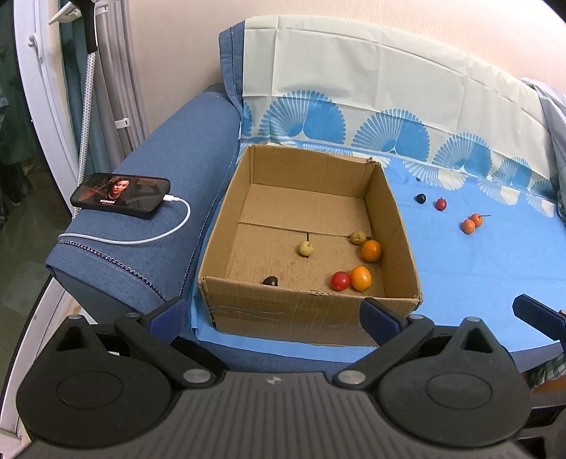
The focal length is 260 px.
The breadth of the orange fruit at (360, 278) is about 3.4 cm.
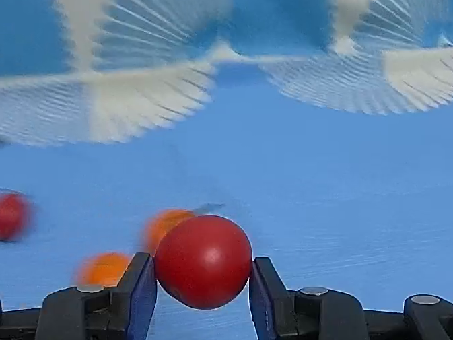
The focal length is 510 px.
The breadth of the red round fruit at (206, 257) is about 2.5 cm.
